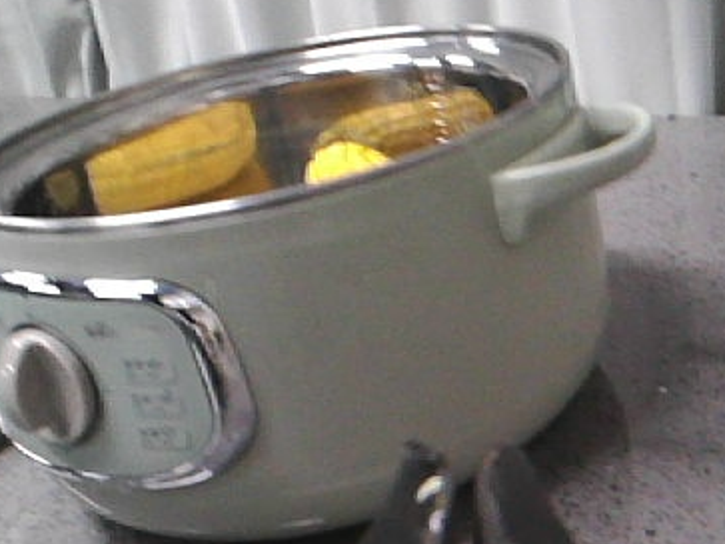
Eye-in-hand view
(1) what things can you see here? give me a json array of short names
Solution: ["electric pot", "corn", "control knob", "countertop", "curtain", "gripper fingers"]
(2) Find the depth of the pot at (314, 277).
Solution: 0.294 m
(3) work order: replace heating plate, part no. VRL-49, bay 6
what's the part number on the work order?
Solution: VRL-49
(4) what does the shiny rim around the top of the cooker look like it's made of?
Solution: shiny metal
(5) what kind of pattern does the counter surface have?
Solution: it's grey with small dark speckles all over.
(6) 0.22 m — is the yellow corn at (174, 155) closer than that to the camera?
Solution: no
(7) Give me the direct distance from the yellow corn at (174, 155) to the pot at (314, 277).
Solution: 0.199 m
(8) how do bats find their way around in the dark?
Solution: most bats use echolocation, making high-pitched sounds and listening for the echoes.
